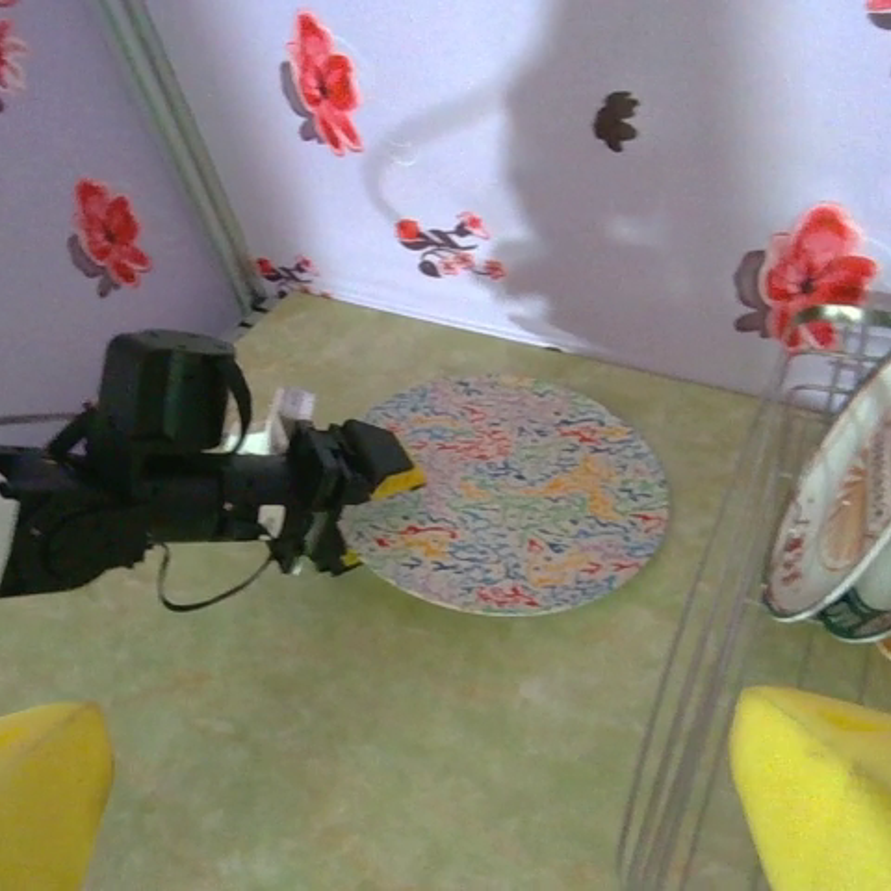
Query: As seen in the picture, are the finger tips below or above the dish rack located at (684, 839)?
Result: Above.
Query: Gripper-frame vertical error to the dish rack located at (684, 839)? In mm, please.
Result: 282 millimetres down.
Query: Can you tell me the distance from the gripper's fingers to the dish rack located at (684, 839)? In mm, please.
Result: Roughly 372 millimetres.
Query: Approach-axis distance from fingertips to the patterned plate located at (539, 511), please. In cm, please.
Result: Roughly 39.4 centimetres.
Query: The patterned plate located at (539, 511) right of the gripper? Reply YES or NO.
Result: YES.
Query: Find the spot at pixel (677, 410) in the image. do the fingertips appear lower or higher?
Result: Lower.
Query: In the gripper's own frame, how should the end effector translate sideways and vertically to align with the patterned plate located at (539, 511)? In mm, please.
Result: 96 millimetres right, 194 millimetres down.
